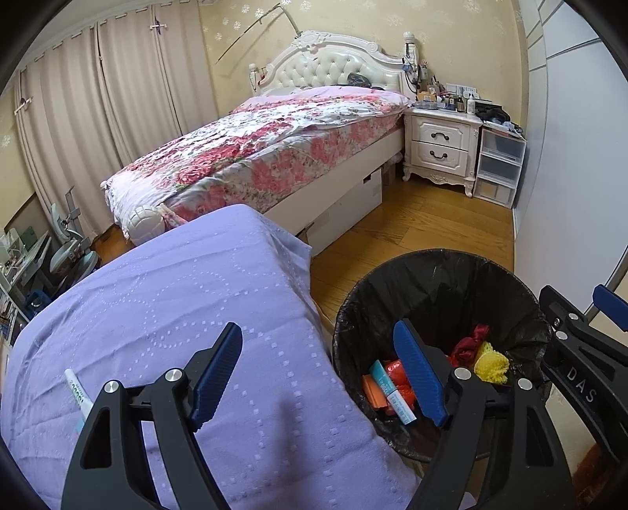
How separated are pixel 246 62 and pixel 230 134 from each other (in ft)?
7.889

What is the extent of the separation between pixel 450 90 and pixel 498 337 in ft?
6.266

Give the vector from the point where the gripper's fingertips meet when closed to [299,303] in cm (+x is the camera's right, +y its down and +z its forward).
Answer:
(-1.4, -0.3, 6.2)

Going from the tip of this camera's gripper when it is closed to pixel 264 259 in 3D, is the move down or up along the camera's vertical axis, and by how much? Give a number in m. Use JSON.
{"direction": "up", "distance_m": 0.038}

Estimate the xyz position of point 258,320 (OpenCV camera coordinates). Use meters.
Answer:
(-0.045, 0.044, 0.177)

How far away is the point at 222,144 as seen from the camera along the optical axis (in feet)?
2.304

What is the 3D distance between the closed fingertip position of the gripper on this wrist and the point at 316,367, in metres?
0.034

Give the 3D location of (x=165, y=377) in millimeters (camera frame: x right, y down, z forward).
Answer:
(-52, 39, 64)

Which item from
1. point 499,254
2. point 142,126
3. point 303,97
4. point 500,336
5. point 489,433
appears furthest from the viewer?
point 142,126

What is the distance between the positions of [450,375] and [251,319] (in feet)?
0.485

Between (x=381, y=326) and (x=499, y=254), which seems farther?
(x=499, y=254)

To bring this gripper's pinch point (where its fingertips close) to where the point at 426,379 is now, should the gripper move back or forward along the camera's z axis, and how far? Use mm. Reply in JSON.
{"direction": "back", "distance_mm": 59}

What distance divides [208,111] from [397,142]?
2.456m

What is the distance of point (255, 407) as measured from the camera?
12.7 cm

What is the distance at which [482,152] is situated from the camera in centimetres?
117.2

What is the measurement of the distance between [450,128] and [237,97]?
2.725m

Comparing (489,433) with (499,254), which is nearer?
(489,433)

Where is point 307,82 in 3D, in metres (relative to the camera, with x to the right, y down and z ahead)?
(-0.099, -1.749, 1.839)

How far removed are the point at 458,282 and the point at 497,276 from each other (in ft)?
0.203

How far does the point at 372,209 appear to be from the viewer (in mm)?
1402

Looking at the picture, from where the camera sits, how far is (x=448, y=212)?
1.305 m

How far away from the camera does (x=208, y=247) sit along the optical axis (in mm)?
263

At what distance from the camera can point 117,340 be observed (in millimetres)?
176

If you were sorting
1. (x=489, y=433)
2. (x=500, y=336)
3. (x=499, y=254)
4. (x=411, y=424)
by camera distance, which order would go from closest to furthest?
(x=489, y=433) → (x=411, y=424) → (x=500, y=336) → (x=499, y=254)

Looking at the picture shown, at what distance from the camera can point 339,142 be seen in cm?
92.4

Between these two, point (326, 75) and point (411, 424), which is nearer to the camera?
point (411, 424)

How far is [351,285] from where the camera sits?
3.354 feet
